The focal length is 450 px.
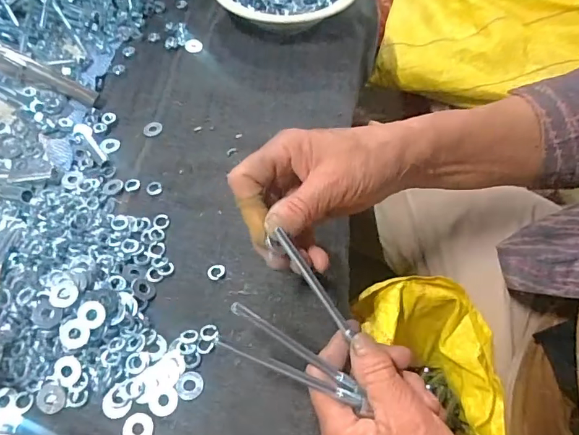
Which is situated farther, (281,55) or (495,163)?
(281,55)

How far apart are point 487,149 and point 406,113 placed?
45.7cm

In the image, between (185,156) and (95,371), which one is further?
(185,156)

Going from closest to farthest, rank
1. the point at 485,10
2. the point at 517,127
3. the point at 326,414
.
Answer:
1. the point at 326,414
2. the point at 517,127
3. the point at 485,10

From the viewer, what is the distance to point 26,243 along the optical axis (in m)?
0.324

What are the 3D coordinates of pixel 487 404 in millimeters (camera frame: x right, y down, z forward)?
(189, 179, 447)

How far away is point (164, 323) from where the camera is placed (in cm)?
32.7

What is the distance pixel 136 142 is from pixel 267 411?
0.271 m

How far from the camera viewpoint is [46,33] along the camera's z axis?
1.649 feet

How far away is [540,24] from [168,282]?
2.228 feet

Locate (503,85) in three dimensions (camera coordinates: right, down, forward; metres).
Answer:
(0.305, -0.189, 0.671)

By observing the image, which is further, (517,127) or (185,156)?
(185,156)

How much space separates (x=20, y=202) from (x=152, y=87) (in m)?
0.185

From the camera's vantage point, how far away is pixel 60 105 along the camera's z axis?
0.436m

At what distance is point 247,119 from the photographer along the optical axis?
452 millimetres

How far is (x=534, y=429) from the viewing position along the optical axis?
0.340m

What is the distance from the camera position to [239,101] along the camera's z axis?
0.464 m

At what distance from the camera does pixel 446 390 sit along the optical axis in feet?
1.828

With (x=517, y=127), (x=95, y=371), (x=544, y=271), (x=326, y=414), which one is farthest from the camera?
(x=544, y=271)

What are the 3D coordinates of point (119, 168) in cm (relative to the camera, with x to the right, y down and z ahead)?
(-15.5, -4.4, 40.2)

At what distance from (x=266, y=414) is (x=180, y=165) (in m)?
0.225

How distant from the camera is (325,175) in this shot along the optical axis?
0.935 feet

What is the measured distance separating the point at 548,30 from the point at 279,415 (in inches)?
27.05
